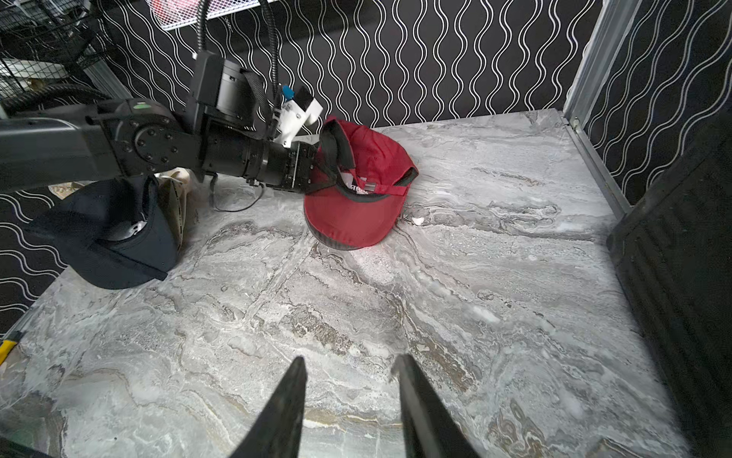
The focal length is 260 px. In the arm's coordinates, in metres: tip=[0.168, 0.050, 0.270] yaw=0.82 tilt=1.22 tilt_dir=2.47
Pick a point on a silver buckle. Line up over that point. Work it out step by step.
Silver buckle: at (370, 187)
Going straight down, the gripper lands at: (404, 442)
Gap right in the picture ≈ -0.019 m
Gap up in the picture ≈ 0.350 m
Picture right, in the arm's axes = (cos(yaw), sin(yaw)) = (cos(0.82), sin(0.82)) = (0.682, 0.731)
Picture up, in the arm's axes = (-sin(yaw), cos(yaw)) = (-0.731, 0.682)
Move = gap right × picture right + gap up × picture up = -0.019 × (0.682, 0.731) + 0.350 × (-0.731, 0.682) = (-0.269, 0.225) m
Goal = tip + move = (0.168, 0.050) + (-0.269, 0.225) = (-0.101, 0.275) m
Distance to move = √((-0.269)² + 0.225²) = 0.351 m
Lined up already (within 0.02 m)? 0.351 ≥ 0.02, so no
